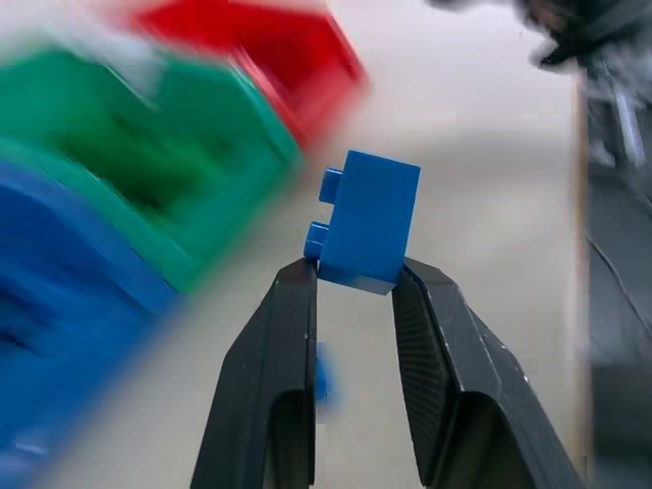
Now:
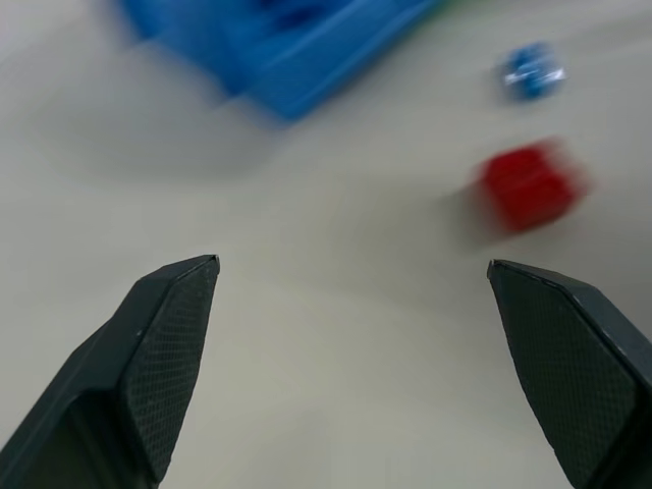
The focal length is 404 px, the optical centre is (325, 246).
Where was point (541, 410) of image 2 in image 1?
on the gripper
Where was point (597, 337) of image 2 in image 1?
on the gripper
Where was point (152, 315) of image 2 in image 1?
on the gripper
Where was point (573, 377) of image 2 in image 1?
on the gripper
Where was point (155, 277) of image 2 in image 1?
on the gripper
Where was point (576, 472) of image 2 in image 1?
on the gripper
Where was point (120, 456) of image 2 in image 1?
on the gripper
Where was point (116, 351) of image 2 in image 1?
on the gripper
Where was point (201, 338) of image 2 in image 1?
on the gripper
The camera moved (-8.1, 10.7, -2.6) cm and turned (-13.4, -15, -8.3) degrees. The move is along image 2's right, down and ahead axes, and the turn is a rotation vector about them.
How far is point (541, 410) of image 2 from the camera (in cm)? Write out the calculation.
In image 1: it moves with the camera, so can't triangulate
Depth ≈ 7.8 cm
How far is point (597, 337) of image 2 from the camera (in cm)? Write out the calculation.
In image 1: it moves with the camera, so can't triangulate
Depth ≈ 6.4 cm
